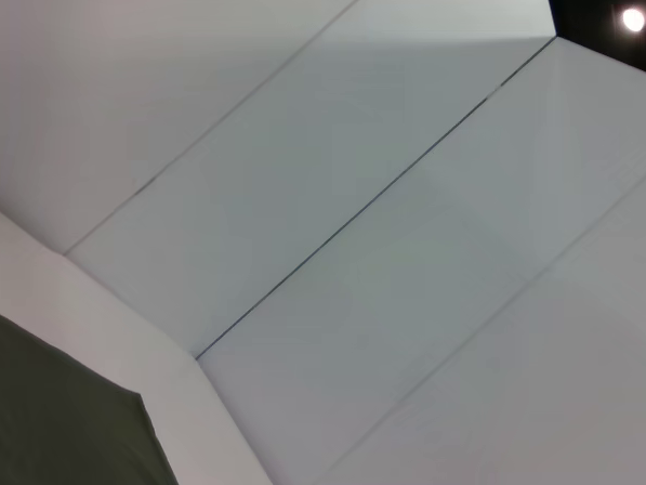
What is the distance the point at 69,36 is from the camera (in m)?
0.90

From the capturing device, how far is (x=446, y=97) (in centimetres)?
133.7

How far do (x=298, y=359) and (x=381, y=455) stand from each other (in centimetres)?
25.2

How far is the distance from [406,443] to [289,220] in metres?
0.47

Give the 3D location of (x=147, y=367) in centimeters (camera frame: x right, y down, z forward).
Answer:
(-26.6, 19.0, 100.0)

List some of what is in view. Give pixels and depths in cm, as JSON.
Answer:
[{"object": "cloth", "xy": [63, 431], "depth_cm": 59.8}]

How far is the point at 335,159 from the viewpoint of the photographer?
1268 mm

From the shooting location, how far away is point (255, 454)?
1.18 meters

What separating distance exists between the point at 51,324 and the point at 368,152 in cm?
71.6

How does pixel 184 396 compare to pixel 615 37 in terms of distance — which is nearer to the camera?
pixel 184 396

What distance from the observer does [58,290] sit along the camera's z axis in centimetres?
90.8

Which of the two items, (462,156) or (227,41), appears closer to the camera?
(227,41)

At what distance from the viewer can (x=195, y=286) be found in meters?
1.25

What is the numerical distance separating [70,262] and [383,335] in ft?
1.82

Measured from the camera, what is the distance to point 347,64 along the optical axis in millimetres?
1165

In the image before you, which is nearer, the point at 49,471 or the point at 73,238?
the point at 49,471

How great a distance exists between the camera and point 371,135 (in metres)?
1.28

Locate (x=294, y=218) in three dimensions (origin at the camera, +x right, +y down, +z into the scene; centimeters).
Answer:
(-5.5, -4.8, 128.9)
